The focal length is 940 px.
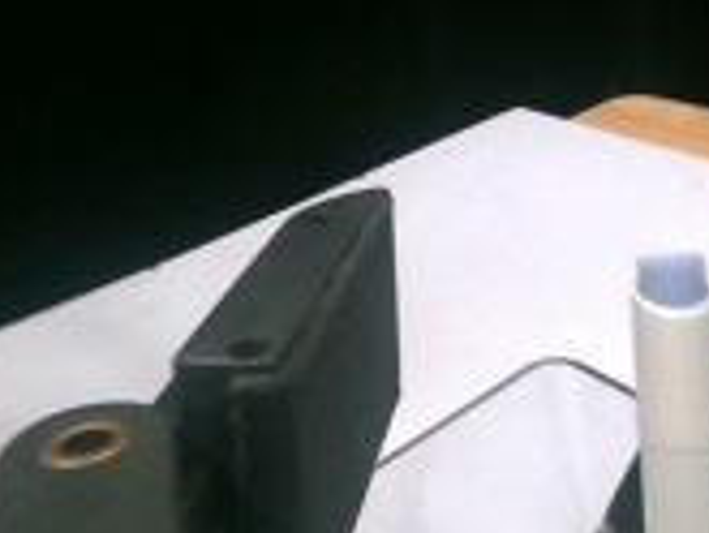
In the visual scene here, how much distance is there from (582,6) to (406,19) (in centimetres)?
32.1

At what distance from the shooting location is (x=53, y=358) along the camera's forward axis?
438 mm

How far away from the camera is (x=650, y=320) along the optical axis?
0.118 meters

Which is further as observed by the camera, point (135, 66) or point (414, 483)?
point (135, 66)

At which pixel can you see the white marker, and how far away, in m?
[685, 500], 0.119 m

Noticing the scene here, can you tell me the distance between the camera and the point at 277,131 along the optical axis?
1.135m

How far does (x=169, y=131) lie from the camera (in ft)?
3.481

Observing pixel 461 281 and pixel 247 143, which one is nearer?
pixel 461 281

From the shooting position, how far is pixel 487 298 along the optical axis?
0.404m

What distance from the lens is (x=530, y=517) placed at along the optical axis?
0.183 meters

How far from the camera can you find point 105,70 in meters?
1.005

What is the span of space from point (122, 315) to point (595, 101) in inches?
43.50

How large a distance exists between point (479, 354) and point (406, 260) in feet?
0.309

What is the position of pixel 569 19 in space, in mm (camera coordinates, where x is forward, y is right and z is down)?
(1349, 318, -370)

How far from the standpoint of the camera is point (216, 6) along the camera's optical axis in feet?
3.455

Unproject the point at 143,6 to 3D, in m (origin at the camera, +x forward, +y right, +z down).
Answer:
(1.008, -0.212, -0.269)

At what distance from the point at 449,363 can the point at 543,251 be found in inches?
3.59
